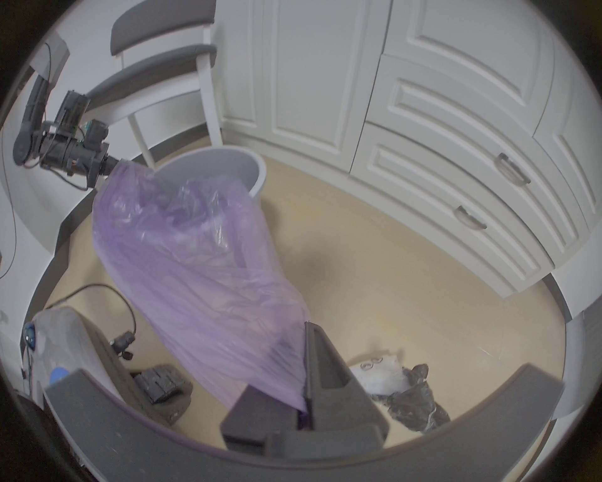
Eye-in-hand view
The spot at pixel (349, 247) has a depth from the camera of 44.5 cm.
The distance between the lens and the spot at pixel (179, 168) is 25.5 cm.
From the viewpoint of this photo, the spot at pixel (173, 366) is 20.9 cm away.
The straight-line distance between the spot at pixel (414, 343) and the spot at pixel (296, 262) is 35.2 cm.
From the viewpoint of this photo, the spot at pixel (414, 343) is 29.7 cm away.
